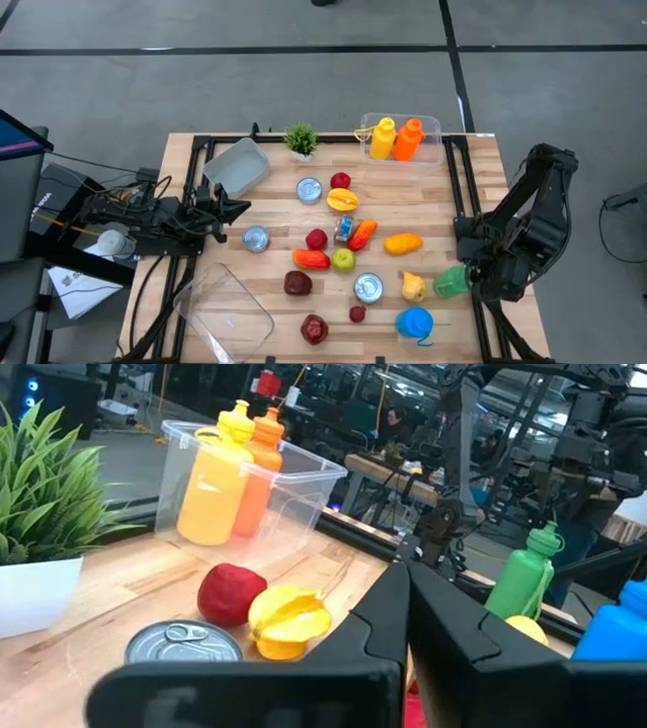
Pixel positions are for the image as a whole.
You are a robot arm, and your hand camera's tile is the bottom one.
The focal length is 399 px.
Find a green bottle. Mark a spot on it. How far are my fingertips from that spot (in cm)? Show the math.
Where the fingertips would meet: at (412, 580), depth: about 11.0 cm
Green bottle: at (527, 575), depth: about 61.3 cm
Forward = object depth - fingertip depth = 61.3 - 11.0 = 50.3 cm
Right of the fingertips: about 22.6 cm
Down from the fingertips: about 8.0 cm
Total distance = sqrt(forward^2 + right^2 + down^2) = sqrt(50.3^2 + 22.6^2 + 8.0^2) = 55.7 cm
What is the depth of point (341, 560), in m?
0.698
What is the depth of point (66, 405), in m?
3.000
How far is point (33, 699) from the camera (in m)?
0.262
